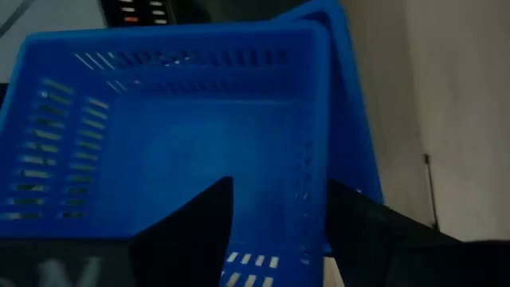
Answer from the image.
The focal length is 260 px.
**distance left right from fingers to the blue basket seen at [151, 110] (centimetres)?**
8.3 cm to the left

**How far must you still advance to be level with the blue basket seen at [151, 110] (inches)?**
about 3.1 in

